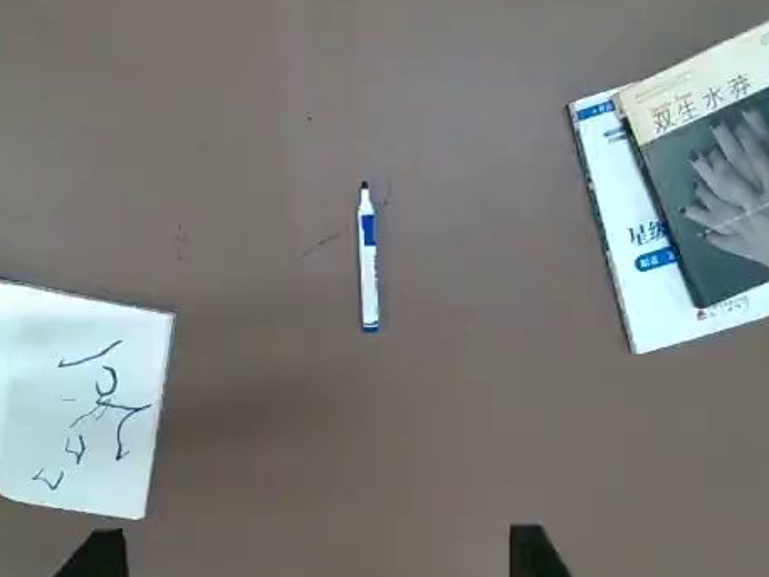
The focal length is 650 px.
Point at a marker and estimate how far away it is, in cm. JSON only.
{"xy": [368, 259], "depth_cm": 59.4}
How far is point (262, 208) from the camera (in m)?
0.600
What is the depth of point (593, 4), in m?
0.565
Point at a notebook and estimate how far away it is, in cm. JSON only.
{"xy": [12, 384], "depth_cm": 61.9}
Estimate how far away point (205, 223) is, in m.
0.603
